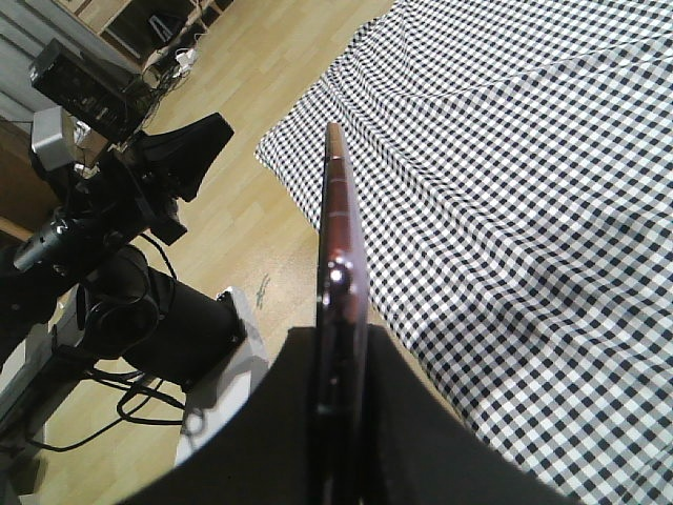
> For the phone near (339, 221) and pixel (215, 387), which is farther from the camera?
I'd go with pixel (215, 387).
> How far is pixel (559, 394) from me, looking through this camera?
Around 53 centimeters.
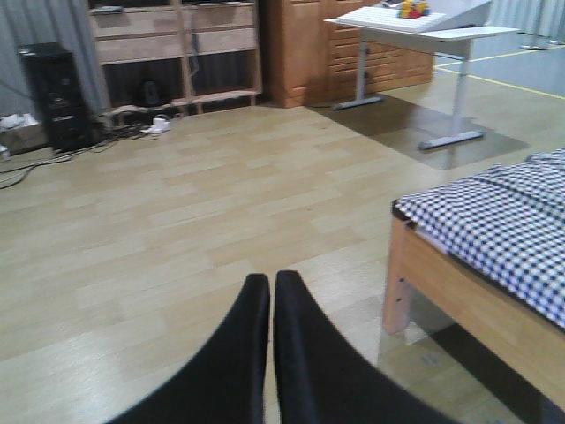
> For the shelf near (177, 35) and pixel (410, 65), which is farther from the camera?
I'd go with pixel (410, 65).
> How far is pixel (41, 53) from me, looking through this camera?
Around 259 centimeters.
